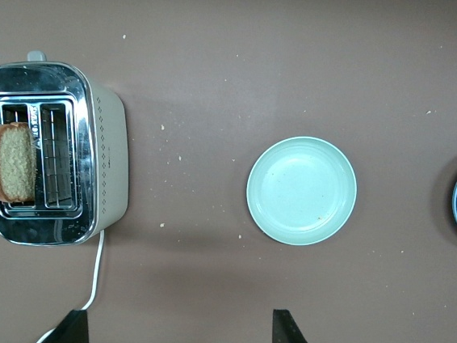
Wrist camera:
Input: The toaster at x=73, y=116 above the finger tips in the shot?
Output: yes
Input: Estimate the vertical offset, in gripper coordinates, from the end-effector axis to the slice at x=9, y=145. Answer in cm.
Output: up 10.8 centimeters
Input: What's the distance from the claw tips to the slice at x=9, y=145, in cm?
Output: 35.0 centimeters
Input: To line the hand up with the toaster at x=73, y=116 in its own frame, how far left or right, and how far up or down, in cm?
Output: left 15.6 centimeters / up 14.6 centimeters
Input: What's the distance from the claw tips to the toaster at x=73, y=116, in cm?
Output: 33.3 centimeters
